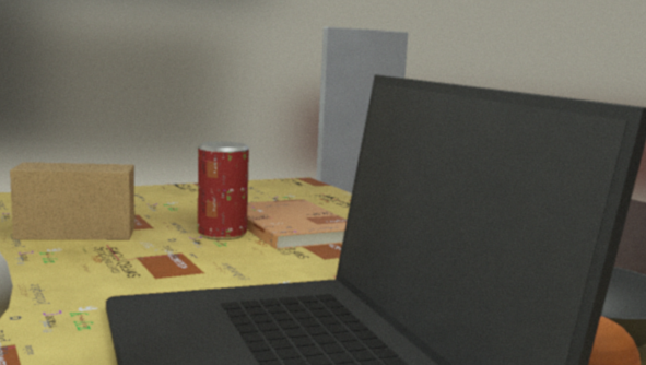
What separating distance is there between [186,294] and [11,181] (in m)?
0.33

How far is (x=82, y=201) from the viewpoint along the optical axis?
34.65 inches

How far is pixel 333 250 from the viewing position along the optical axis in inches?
35.28

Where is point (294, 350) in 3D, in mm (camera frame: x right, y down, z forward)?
(-23, 135, 563)

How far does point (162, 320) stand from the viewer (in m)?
0.61

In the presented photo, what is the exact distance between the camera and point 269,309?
2.126ft

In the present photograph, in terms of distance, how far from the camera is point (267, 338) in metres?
0.58

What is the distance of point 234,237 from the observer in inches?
36.19

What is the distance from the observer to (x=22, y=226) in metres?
0.88

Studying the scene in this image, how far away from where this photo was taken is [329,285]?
0.73 metres

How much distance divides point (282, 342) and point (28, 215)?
0.45 meters

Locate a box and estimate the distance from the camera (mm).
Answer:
[72, 201], 878 mm

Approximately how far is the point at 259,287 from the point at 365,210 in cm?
13.2

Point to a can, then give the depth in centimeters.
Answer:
(222, 190), 90.1 centimeters

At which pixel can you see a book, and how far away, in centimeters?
[294,224], 94.8 centimeters

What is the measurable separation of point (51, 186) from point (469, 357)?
0.58 meters

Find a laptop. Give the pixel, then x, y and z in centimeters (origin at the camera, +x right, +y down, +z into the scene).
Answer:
(411,301), at (7.5, 10.1, 59.9)

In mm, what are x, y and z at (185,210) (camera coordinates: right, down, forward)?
(-209, 43, 1074)
